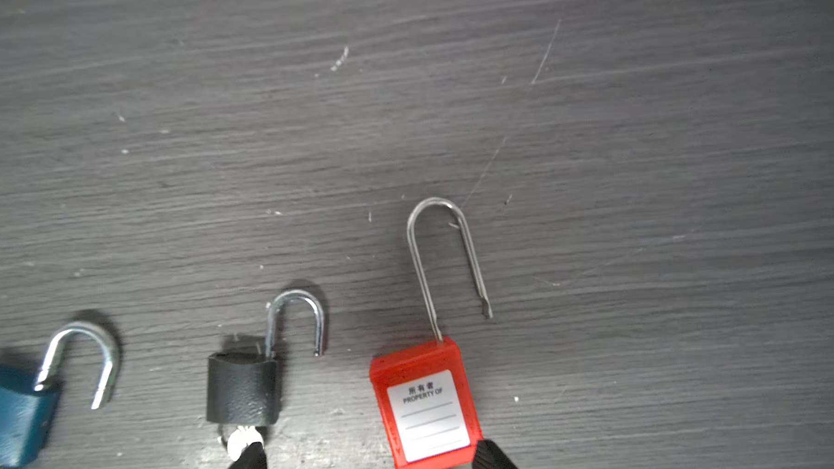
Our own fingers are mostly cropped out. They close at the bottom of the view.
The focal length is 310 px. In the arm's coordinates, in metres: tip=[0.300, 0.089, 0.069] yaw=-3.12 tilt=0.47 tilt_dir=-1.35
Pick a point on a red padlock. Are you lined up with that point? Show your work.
Red padlock: pixel (427, 407)
Spot straight below the gripper: (377, 410)
Offset right in the image ~ 0.020 m
Offset up in the image ~ 0.002 m
Image right, in the arm's axes = (cos(yaw), sin(yaw)) = (cos(-3.12), sin(-3.12)) = (-1.000, -0.022)
Image up, in the arm's axes = (-sin(yaw), cos(yaw)) = (0.022, -1.000)
Move = offset right * image right + offset up * image up = 0.020 * (-1.000, -0.022) + 0.002 * (0.022, -1.000) = (-0.020, -0.002) m
Target = tip + move = (0.300, 0.089) + (-0.020, -0.002) = (0.280, 0.087) m
Distance to move = sqrt((-0.020)**2 + (-0.002)**2) = 0.02010 m
Lined up (within 0.02 m)? 0.02010 >= 0.02, so no
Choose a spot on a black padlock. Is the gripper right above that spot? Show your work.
Black padlock: pixel (243, 391)
Spot straight below the gripper: (377, 410)
Offset right in the image ~ -0.060 m
Offset up in the image ~ 0.005 m
Image right, in the arm's axes = (cos(yaw), sin(yaw)) = (cos(-3.12), sin(-3.12)) = (-1.000, -0.022)
Image up, in the arm's axes = (-sin(yaw), cos(yaw)) = (0.022, -1.000)
Move = offset right * image right + offset up * image up = -0.060 * (-1.000, -0.022) + 0.005 * (0.022, -1.000) = (0.060, -0.004) m
Target = tip + move = (0.300, 0.089) + (0.060, -0.004) = (0.360, 0.085) m
Distance to move = sqrt(0.060**2 + (-0.004)**2) = 0.060 m
Lined up (within 0.02 m)? 0.060 >= 0.02, so no
